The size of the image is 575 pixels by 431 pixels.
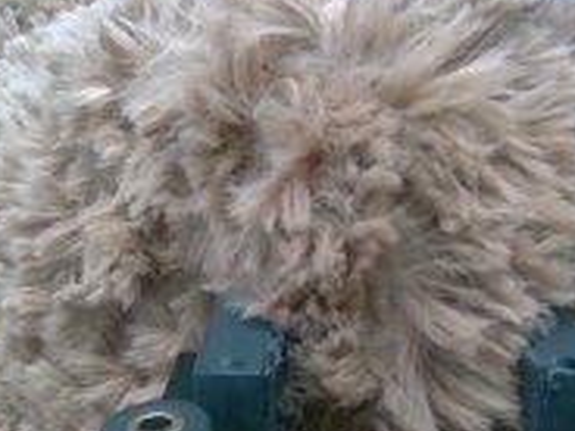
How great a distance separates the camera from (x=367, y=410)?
7.5cm

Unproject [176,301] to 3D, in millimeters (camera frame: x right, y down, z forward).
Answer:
(-14, 11, 88)

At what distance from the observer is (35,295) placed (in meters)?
0.10

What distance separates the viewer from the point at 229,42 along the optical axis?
3.43 inches

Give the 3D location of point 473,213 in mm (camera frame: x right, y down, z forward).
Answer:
(21, 0, 76)

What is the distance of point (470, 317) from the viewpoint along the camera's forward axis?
0.08m

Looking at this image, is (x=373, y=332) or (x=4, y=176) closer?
(x=373, y=332)

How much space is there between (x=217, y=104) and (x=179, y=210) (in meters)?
0.01

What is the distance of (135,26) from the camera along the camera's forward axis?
0.10 metres

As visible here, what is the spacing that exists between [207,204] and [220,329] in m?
0.02

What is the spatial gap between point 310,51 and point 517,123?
0.03 meters

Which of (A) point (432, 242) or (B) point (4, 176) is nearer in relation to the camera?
(A) point (432, 242)

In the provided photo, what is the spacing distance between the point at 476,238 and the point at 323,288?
1.8cm

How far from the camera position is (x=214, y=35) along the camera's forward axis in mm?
89

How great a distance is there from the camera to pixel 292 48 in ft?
0.28

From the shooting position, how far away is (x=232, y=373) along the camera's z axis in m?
0.07

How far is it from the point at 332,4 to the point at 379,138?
2.0 centimetres

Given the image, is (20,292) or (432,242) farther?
(20,292)

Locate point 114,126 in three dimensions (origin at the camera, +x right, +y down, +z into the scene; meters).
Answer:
(-0.023, -0.012, 0.093)

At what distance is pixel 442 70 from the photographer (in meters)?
0.08

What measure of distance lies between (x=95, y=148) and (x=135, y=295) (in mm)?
21
